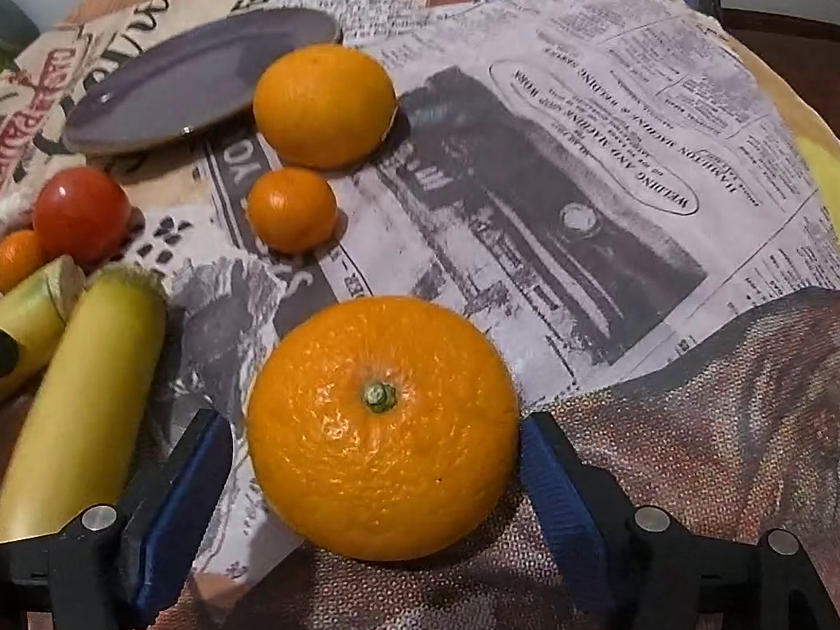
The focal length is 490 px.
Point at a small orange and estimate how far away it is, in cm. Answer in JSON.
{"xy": [293, 211], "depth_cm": 17.5}
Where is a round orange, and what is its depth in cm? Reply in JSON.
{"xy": [381, 412], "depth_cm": 10.1}
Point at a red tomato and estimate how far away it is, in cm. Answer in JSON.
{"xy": [80, 208], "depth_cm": 19.4}
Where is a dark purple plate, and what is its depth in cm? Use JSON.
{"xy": [191, 82], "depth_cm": 30.1}
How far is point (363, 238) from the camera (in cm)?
18.6
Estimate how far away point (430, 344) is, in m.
0.111
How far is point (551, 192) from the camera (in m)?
0.176
